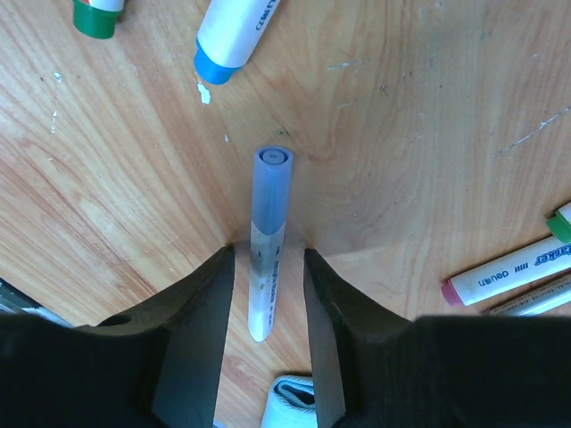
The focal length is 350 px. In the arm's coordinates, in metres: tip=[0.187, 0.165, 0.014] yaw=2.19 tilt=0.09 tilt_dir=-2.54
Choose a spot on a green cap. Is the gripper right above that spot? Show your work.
Green cap: pixel (95, 22)
Going straight down, the gripper lands at: (267, 257)
Gap right in the picture ≈ -0.036 m
Gap up in the picture ≈ 0.094 m
Picture right, in the arm's axes = (cos(yaw), sin(yaw)) = (cos(2.19), sin(2.19)) = (-0.580, 0.814)
Picture up, in the arm's axes = (-sin(yaw), cos(yaw)) = (-0.814, -0.580)
Move = gap right × picture right + gap up × picture up = -0.036 × (-0.580, 0.814) + 0.094 × (-0.814, -0.580) = (-0.056, -0.084) m
New position = tip + move = (0.187, 0.165) + (-0.056, -0.084) = (0.131, 0.081) m
Distance to move = √((-0.056)² + (-0.084)²) = 0.101 m
Lined up (within 0.02 m)? 0.101 ≥ 0.02, so no
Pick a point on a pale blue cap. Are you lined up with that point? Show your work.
Pale blue cap: pixel (272, 160)
Going straight down, the gripper lands at: (267, 257)
Gap right in the picture ≈ 0.003 m
Gap up in the picture ≈ 0.054 m
Picture right, in the arm's axes = (cos(yaw), sin(yaw)) = (cos(2.19), sin(2.19)) = (-0.580, 0.814)
Picture up, in the arm's axes = (-sin(yaw), cos(yaw)) = (-0.814, -0.580)
Move = gap right × picture right + gap up × picture up = 0.003 × (-0.580, 0.814) + 0.054 × (-0.814, -0.580) = (-0.046, -0.029) m
New position = tip + move = (0.187, 0.165) + (-0.046, -0.029) = (0.141, 0.136) m
Distance to move = √((-0.046)² + (-0.029)²) = 0.054 m
Lined up (within 0.02 m)? 0.054 ≥ 0.02, so no
